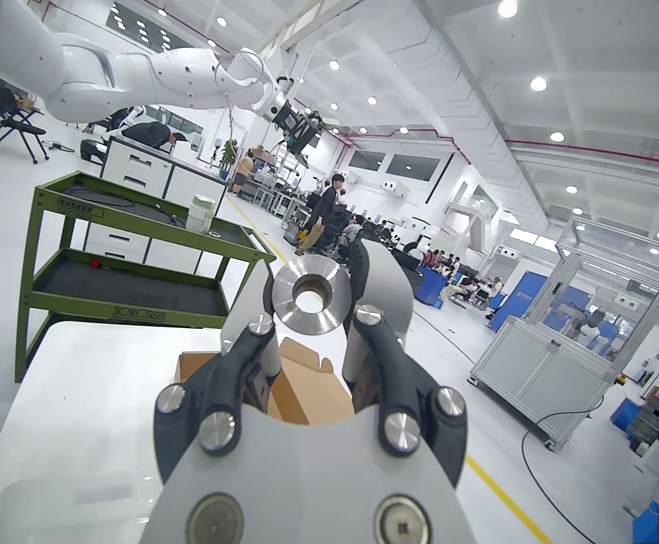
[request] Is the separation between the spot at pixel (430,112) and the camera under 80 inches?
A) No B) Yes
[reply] A) No
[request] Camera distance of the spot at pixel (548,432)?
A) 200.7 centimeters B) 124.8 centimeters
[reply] A) 200.7 centimeters
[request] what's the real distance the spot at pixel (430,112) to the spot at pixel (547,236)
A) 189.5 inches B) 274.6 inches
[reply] A) 189.5 inches
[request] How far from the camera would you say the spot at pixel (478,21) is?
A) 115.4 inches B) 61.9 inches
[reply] A) 115.4 inches
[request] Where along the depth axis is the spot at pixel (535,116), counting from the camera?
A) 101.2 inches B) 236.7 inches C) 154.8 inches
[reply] C) 154.8 inches
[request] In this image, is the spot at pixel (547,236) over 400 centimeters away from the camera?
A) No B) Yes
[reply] B) Yes
